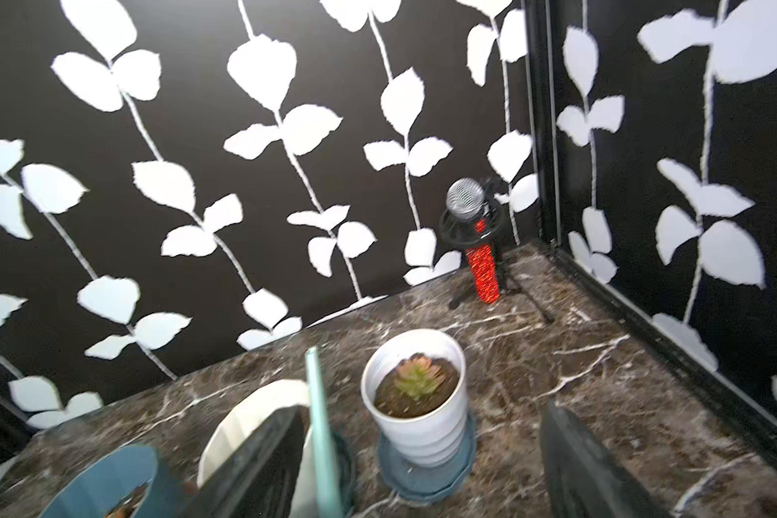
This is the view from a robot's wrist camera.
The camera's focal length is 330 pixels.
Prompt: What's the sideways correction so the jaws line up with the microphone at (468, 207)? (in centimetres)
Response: Right 7 centimetres

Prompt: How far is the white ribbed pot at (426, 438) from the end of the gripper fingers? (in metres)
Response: Around 0.33 metres

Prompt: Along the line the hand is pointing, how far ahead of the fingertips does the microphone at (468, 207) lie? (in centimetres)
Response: Around 36 centimetres

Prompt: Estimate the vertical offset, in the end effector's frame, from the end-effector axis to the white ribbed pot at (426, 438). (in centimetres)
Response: Down 28 centimetres

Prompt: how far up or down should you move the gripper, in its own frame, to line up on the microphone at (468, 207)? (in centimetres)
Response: Down 9 centimetres

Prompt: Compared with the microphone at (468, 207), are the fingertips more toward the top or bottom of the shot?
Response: Bottom

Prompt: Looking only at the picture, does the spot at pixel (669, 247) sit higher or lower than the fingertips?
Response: Higher

